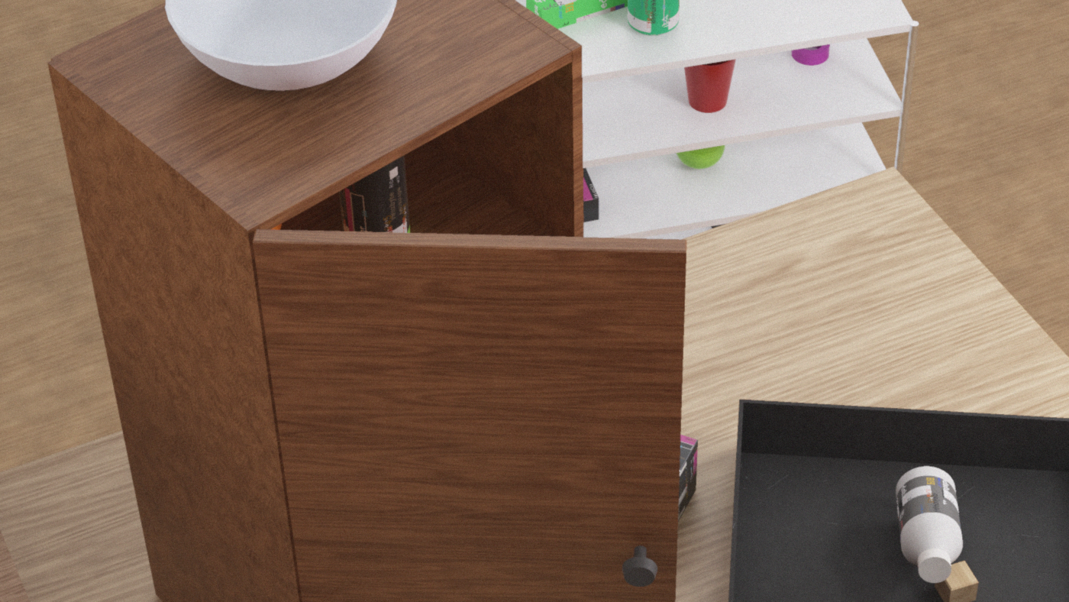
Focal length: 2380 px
Q: Camera-to-bottle near (928, 522) range? (in metres)
A: 2.20
Q: which of the bowl near (279, 37) and the block near (958, 584) does the camera see from farther away
A: block
Q: Tell me the distance from the viewpoint to the surface at (886, 507). (in metres)
A: 2.32
Q: What's the depth to the surface at (957, 472)? (in metres)
A: 2.35
Q: In terms of depth, which comes first from the camera: the surface at (292, 597) or the surface at (796, 3)?
A: surface at (292, 597)
Q: Tell me which of the surface at (672, 190) and the surface at (1036, 588) sits nearer to the lens.
A: surface at (1036, 588)
